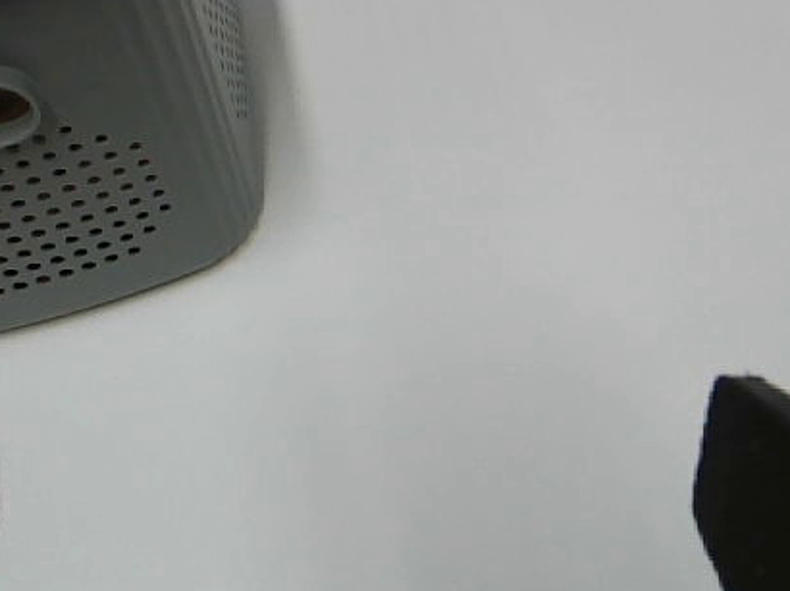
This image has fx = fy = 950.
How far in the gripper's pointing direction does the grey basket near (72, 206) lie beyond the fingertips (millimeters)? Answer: 262
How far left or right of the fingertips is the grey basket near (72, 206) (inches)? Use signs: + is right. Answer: -4.2
